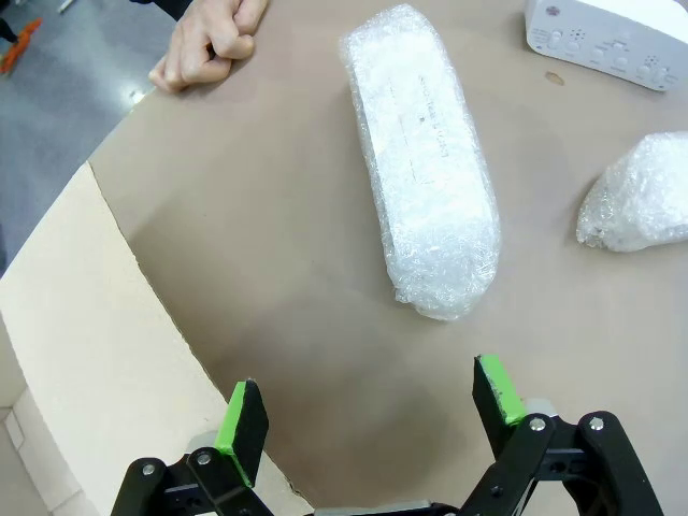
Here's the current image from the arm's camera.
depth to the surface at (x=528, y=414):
3.8 inches
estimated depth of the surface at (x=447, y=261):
6.6 inches
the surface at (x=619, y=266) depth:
8.6 inches
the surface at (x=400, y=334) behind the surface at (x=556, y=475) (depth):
6.3 inches
